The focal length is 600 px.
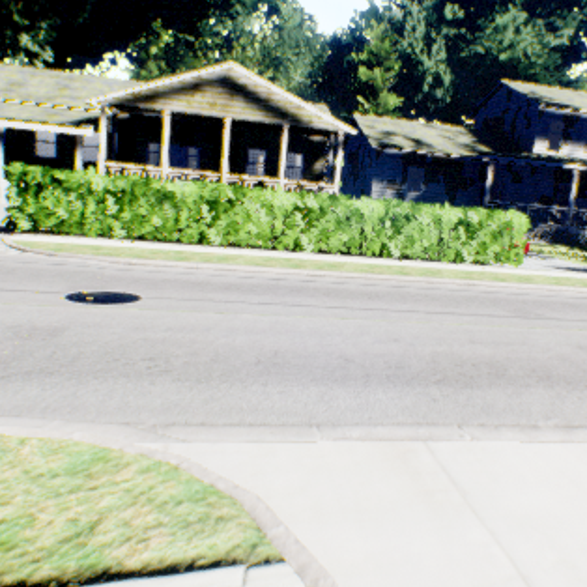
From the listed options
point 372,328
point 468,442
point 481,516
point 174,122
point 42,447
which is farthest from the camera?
point 174,122

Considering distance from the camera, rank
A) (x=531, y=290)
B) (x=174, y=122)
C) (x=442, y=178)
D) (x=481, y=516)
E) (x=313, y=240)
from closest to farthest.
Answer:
1. (x=481, y=516)
2. (x=531, y=290)
3. (x=313, y=240)
4. (x=174, y=122)
5. (x=442, y=178)

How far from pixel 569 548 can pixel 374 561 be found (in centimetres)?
126

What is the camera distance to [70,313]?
8930 mm

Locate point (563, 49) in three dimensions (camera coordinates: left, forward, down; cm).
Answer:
(-2311, 4779, -2084)

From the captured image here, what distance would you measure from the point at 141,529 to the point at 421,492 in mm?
1900

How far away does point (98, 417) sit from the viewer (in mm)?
5377

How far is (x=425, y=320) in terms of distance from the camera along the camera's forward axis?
10074 mm

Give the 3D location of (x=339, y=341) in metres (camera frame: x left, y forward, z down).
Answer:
(-0.68, 8.35, 0.65)

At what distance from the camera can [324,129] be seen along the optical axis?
26.9 meters

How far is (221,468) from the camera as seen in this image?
15.0 feet

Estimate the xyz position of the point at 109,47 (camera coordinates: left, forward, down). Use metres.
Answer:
(18.45, 63.22, -25.31)

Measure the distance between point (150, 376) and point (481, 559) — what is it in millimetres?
3992

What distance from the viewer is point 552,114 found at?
34940mm

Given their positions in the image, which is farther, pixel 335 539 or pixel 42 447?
pixel 42 447

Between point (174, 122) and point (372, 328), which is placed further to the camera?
point (174, 122)

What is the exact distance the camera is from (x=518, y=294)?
1371 cm

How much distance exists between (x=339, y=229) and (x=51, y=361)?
11548 millimetres

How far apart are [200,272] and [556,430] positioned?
922 cm

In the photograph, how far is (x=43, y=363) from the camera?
6.71 m

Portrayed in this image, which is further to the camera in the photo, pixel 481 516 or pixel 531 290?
pixel 531 290

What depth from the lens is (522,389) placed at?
671 centimetres

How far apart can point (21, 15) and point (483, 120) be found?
3930 centimetres
